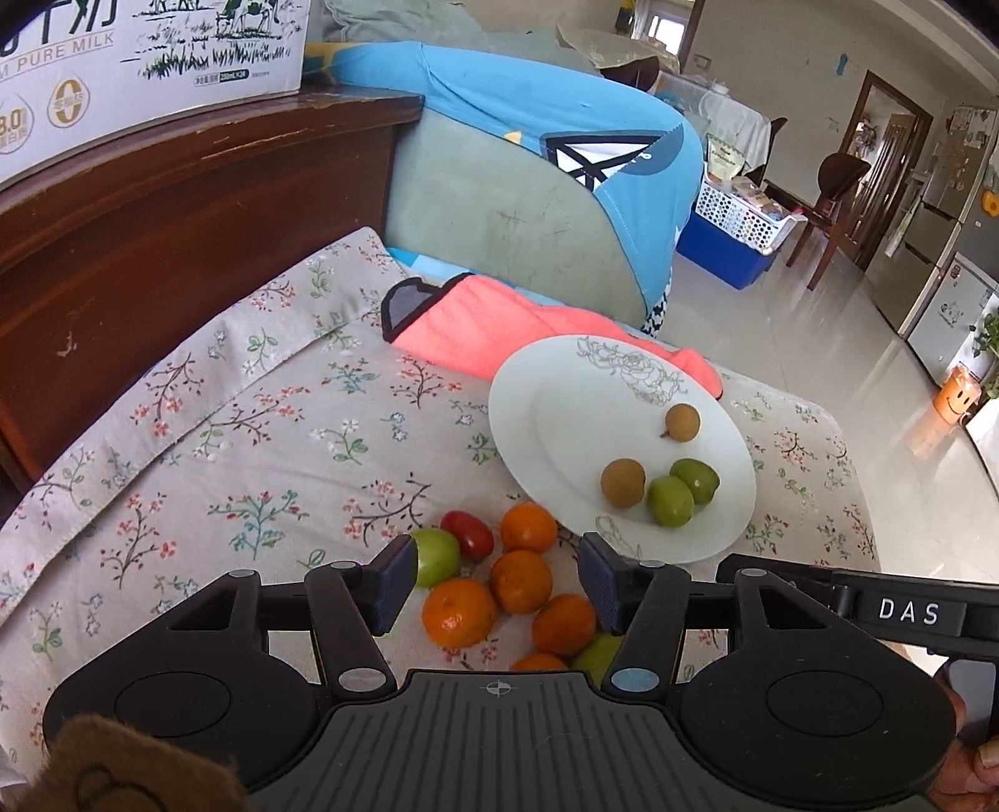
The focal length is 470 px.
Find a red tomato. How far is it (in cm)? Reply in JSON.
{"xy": [467, 534], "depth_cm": 23.4}
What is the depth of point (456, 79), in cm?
37.6
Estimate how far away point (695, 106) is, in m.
1.777
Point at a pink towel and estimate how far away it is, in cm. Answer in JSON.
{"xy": [500, 319], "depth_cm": 37.2}
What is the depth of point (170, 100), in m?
0.195
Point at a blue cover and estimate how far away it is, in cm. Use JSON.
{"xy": [562, 157], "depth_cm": 39.4}
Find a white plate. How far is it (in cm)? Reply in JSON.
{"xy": [519, 400], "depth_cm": 31.7}
